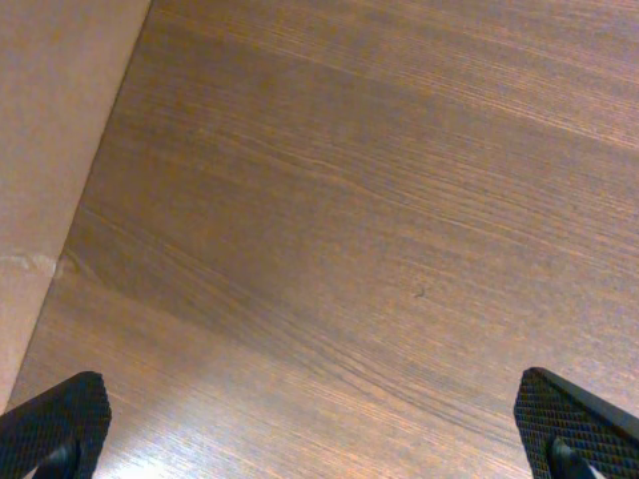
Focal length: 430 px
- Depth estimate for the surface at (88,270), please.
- approx. 442 mm
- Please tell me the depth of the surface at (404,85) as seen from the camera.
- approx. 398 mm
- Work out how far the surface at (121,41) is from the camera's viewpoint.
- approx. 439 mm
